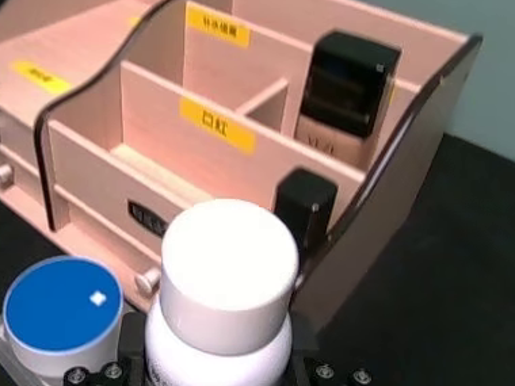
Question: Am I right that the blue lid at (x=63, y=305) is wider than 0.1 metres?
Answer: No.

